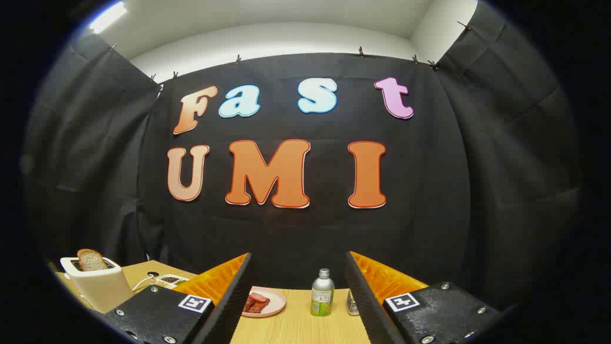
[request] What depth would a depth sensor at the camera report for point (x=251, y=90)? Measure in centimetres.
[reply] 93.9 cm
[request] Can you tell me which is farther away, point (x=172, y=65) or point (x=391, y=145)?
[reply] point (x=172, y=65)
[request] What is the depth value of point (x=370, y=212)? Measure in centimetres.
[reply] 72.9 cm
